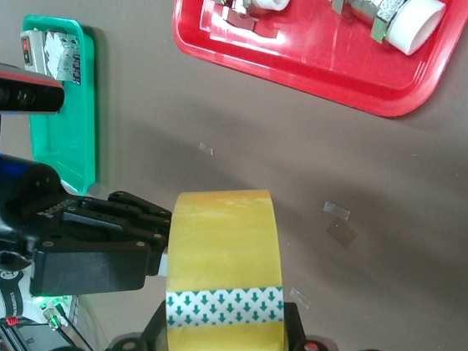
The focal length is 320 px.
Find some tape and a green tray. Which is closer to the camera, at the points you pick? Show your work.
Tape: pixel (226, 304), depth ≈ 13.2 cm
Green tray: pixel (63, 134), depth ≈ 72.4 cm
Comparison: 13.2 < 72.4
Closer to the camera: tape
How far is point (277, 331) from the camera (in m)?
0.132
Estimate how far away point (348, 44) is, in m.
0.315
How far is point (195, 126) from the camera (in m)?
0.470
